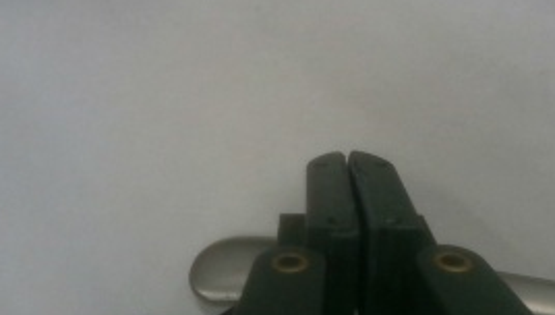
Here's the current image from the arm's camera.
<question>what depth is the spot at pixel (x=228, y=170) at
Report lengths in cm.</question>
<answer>13.0 cm, roughly.</answer>
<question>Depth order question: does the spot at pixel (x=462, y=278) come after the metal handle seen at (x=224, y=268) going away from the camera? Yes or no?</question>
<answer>no</answer>
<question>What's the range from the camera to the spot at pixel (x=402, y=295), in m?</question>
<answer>Around 0.071 m.</answer>
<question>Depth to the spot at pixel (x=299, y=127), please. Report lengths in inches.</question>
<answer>Depth: 5.2 in.</answer>
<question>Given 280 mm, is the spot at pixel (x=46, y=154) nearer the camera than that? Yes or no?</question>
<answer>yes</answer>
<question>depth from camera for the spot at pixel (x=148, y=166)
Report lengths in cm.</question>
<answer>Depth: 13.5 cm.</answer>
